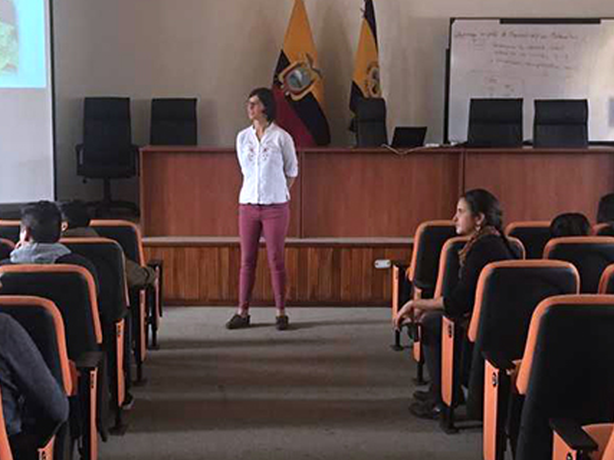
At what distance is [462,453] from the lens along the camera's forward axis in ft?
13.4

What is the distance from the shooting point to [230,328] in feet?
21.0

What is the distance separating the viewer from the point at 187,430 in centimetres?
433

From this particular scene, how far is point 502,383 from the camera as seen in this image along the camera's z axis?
3.39 m

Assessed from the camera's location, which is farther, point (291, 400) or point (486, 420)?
point (291, 400)

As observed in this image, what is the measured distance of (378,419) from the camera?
4543 mm

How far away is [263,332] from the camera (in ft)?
20.7

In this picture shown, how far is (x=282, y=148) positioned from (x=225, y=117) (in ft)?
14.5

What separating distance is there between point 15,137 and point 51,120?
34 centimetres

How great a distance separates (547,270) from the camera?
3.73m

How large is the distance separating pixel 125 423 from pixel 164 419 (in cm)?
19

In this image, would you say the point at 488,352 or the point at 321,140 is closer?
the point at 488,352

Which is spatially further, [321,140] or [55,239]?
[321,140]

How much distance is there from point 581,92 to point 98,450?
26.3ft

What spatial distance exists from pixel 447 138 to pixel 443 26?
4.09 feet

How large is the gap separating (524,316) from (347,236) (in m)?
3.65

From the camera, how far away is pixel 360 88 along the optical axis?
1025cm

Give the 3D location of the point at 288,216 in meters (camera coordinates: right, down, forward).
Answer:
(-0.13, -0.09, 6.75)

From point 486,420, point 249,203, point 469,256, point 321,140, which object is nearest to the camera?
point 486,420

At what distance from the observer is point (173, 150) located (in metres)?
7.25

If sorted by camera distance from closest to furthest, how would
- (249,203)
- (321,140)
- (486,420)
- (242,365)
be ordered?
(486,420) < (242,365) < (249,203) < (321,140)

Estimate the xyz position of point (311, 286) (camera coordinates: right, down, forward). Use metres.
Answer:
(0.03, 0.43, 7.24)

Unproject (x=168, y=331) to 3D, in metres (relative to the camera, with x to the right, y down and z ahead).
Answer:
(-0.91, 0.67, 6.32)
